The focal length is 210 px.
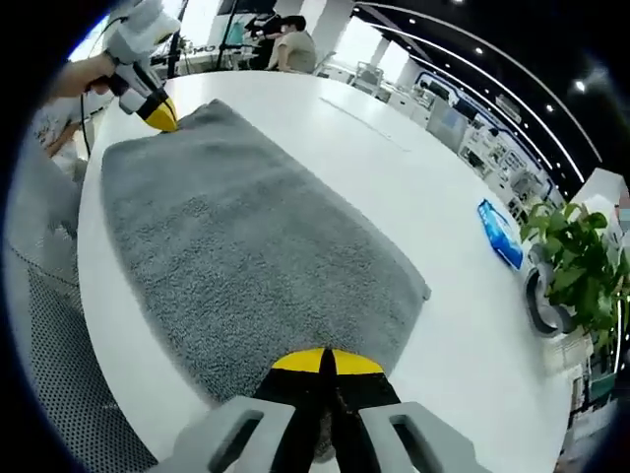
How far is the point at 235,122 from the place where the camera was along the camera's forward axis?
0.740ft

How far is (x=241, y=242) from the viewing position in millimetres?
135

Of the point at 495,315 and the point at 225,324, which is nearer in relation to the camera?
the point at 225,324

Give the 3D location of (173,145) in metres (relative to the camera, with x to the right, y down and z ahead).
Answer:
(-0.166, -0.119, 0.163)

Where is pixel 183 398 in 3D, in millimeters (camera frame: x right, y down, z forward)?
(-77, 80, 73)

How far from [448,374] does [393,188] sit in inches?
9.45

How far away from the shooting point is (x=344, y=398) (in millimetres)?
60

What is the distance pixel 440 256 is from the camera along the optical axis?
0.731ft

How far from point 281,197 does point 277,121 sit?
203 millimetres

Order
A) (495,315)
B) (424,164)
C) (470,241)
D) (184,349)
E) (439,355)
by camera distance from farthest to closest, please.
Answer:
(424,164) → (470,241) → (495,315) → (439,355) → (184,349)

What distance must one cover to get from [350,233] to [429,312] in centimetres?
10.4

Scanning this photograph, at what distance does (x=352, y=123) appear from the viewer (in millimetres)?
401

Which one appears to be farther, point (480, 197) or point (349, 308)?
point (480, 197)

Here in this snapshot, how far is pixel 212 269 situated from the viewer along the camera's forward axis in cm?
11.6

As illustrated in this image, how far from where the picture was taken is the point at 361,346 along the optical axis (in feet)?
0.402

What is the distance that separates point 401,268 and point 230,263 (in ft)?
0.444

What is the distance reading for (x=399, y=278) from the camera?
0.164 meters
